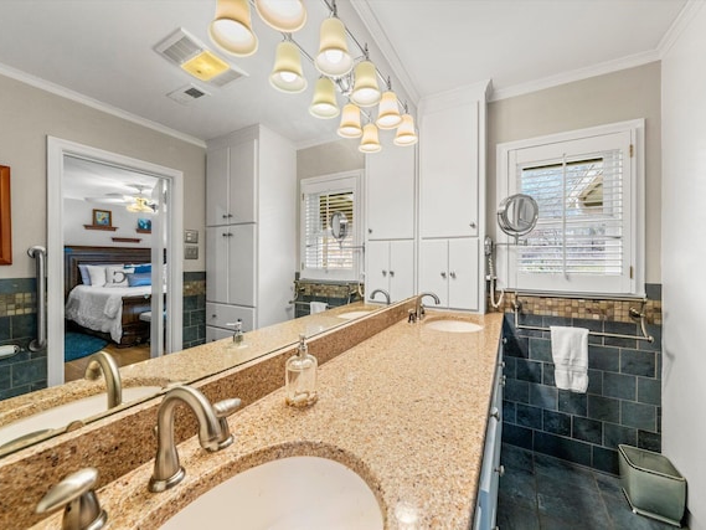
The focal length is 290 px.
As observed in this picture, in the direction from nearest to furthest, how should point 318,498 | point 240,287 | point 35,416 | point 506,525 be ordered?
point 35,416 → point 318,498 → point 240,287 → point 506,525

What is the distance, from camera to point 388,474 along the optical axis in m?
0.48

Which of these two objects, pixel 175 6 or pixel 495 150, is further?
pixel 495 150

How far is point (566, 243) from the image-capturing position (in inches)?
69.1

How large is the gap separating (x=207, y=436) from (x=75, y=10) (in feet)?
2.53

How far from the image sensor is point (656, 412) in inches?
60.8

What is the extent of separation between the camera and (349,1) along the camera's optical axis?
1131 millimetres

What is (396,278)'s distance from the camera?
1.73m

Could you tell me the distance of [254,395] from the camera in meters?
0.75

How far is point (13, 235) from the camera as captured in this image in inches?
18.4

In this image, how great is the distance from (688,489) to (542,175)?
5.70 feet

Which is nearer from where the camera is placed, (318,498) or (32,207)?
(32,207)

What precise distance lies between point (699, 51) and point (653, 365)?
1.53 m

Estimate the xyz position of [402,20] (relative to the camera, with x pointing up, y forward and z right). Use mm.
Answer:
(1159, 1360, 238)

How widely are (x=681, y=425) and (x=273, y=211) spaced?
6.84ft

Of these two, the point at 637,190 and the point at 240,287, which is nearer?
the point at 240,287

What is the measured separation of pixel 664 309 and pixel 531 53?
1585 millimetres

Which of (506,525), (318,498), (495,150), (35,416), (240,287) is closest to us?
(35,416)

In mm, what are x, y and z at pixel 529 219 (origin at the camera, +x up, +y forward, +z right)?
(285, 1763, 1098)

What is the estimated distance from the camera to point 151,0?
0.62 metres

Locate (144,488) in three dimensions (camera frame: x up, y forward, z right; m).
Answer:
(-0.34, 0.45, -0.32)

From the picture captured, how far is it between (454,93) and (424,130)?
0.29 m

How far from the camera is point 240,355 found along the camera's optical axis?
2.56 feet
